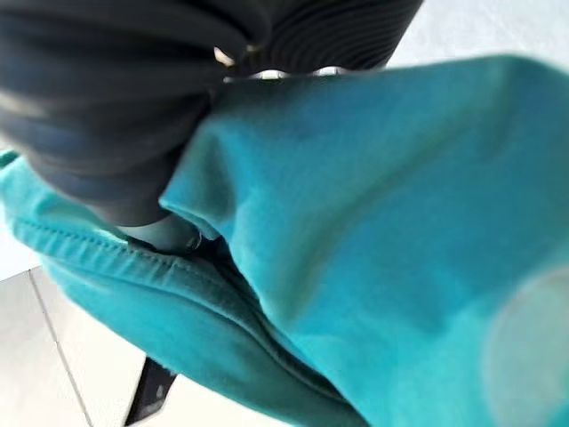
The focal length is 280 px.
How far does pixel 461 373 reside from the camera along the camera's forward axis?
0.065 m

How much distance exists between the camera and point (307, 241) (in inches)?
2.60

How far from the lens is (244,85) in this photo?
6.5 cm

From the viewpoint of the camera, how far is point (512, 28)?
1.343 ft

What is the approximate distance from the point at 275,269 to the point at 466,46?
1.842 ft

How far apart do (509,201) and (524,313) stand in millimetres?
25

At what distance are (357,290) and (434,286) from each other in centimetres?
1.7

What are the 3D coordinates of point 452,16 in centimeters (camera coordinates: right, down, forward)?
(28.6, -33.0, 44.3)

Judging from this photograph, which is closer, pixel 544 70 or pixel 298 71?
pixel 544 70

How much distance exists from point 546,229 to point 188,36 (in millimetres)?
81

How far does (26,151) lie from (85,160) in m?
0.012

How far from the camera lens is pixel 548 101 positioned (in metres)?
0.055

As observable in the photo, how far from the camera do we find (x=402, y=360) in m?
0.070

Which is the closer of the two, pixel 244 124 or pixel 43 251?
pixel 244 124

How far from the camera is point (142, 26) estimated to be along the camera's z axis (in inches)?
1.67

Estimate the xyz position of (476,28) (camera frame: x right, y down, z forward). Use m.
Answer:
(0.316, -0.304, 0.431)

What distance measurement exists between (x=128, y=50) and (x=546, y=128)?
0.079m

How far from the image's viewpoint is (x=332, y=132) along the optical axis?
0.062 metres

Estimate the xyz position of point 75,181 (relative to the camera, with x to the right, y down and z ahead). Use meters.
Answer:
(-0.042, -0.009, 0.060)

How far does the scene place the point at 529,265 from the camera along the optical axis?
0.062 metres
